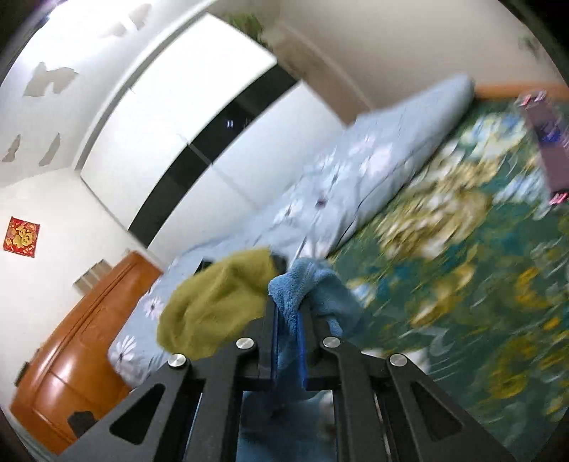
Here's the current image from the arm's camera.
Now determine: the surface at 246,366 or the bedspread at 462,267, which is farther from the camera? The bedspread at 462,267
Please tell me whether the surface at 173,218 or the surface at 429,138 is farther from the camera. The surface at 173,218
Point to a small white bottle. Small white bottle not visible
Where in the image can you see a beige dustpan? Not visible
